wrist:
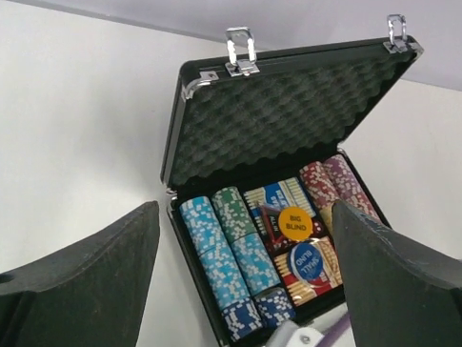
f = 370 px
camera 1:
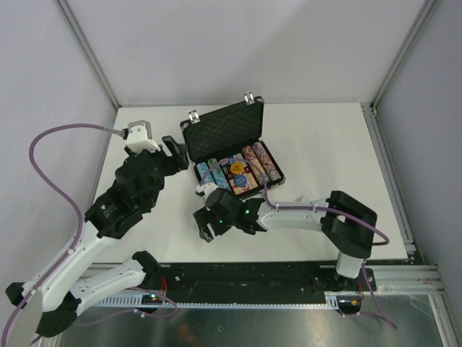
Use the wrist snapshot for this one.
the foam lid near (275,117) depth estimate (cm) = 43.9
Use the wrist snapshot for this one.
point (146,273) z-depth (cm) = 13.4
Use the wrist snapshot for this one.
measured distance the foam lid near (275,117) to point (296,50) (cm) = 9.9
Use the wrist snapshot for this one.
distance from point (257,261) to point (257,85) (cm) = 21.1
